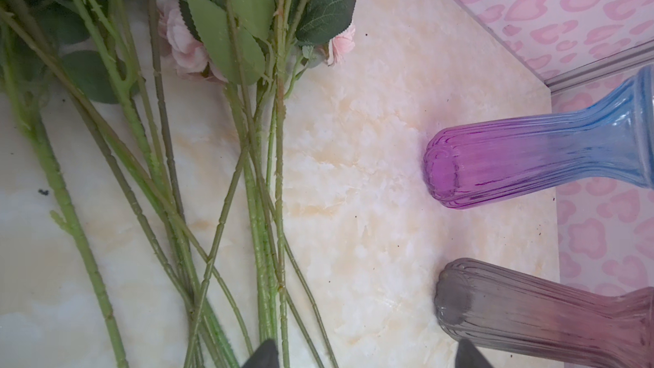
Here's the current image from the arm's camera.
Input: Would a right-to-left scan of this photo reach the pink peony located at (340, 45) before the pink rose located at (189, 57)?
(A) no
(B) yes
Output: (B) yes
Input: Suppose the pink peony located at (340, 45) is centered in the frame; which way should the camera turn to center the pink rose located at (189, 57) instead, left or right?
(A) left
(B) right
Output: (A) left
